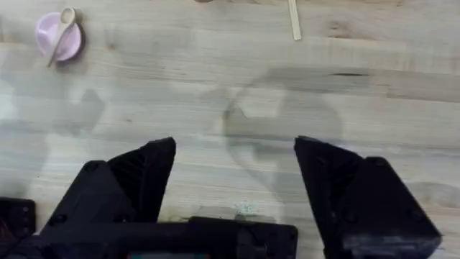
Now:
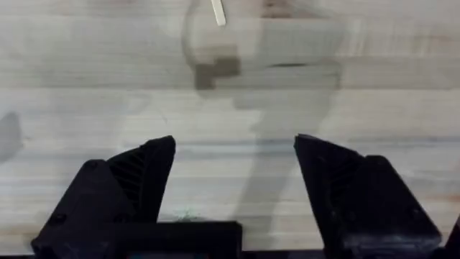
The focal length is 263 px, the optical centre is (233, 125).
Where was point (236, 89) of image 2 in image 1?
[303, 91]
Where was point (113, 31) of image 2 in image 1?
[215, 39]
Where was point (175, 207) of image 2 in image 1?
[236, 202]
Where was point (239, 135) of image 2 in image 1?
[301, 132]
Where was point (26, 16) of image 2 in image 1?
[157, 25]
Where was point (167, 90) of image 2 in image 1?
[246, 87]
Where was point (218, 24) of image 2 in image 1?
[295, 38]
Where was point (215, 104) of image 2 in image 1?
[284, 103]
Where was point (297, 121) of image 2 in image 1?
[353, 124]
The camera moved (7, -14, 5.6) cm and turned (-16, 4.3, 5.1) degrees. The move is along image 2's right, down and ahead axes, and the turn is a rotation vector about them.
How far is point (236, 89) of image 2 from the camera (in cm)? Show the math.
In image 1: (303, 91)
Lens distortion: small
Without the rotation = (303, 91) rotated by (16, -4.3, -5.1) degrees = (280, 7)
Disparity in y = 7 − 89 = -82 px
Pixels from centre = 7 − 125 = -118 px
Depth = (focal length × move down − pixels from centre × move ahead) ÷ disparity = (263 × (-14) − (-118) × 5.6) ÷ (-82) = (-3682 − (-660.8)) ÷ (-82) = -3021.2 ÷ (-82) = 36.8 cm
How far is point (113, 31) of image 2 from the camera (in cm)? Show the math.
In image 1: (215, 39)
Lens distortion: small
Without the rotation = (215, 39) rotated by (16, -4.3, -5.1) degrees = (178, -51)
Disparity in y = -51 − 31 = -82 px
Pixels from centre = -51 − 125 = -176 px
Depth = (focal length × move down − pixels from centre × move ahead) ÷ disparity = (263 × (-14) − (-176) × 5.6) ÷ (-82) = (-3682 − (-985.6)) ÷ (-82) = -2696.4 ÷ (-82) = 32.9 cm
